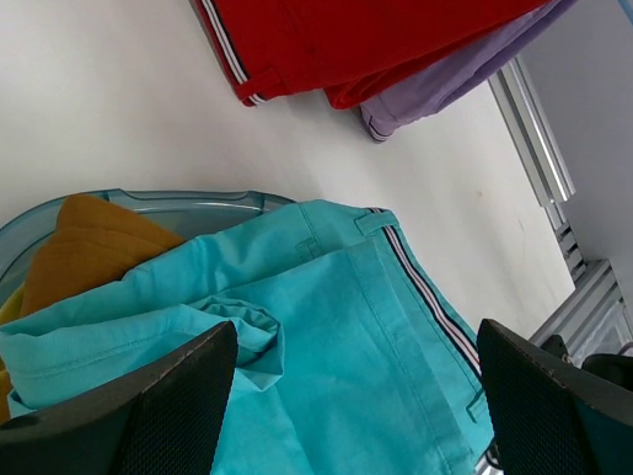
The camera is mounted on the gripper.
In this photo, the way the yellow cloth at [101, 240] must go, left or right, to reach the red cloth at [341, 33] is right.
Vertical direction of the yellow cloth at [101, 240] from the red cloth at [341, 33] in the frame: down
